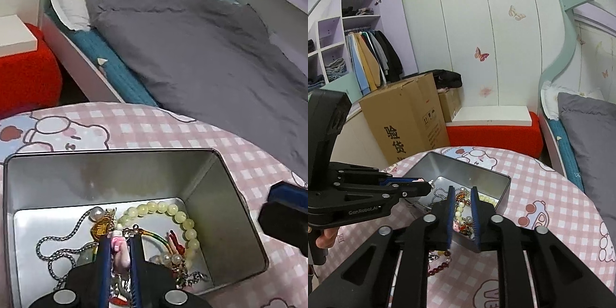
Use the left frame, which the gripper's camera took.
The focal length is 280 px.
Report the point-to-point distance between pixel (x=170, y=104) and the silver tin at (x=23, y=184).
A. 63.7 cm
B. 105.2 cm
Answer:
A.
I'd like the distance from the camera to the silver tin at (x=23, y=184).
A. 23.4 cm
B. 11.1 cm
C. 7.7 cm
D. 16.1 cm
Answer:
D.
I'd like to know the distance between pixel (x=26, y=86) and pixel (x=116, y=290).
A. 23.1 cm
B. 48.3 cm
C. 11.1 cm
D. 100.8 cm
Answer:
D.
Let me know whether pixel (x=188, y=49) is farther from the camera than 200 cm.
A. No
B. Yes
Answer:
A.
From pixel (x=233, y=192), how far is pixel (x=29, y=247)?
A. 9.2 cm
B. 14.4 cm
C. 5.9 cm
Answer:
B.
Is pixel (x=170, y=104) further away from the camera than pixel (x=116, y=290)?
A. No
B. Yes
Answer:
B.
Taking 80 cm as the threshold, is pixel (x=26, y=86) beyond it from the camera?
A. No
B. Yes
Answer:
B.
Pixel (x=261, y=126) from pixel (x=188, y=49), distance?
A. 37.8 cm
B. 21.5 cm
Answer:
A.
